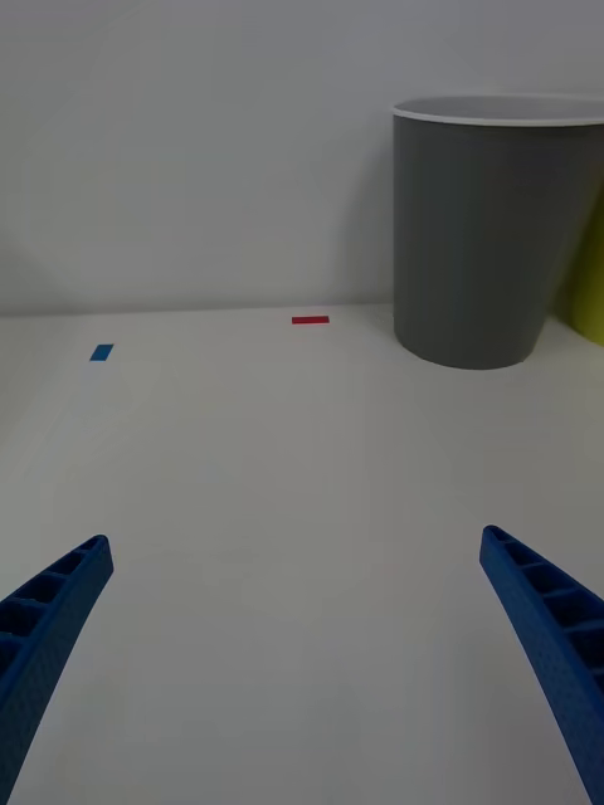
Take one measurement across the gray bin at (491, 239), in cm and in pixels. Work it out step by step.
Real size ≈ 27.9 cm
Edge pixels: (498, 97), (498, 367)
Size in the image = 367 - 97 = 270 px
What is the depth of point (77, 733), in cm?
24.7
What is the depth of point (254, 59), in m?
0.484
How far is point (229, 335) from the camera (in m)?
0.589
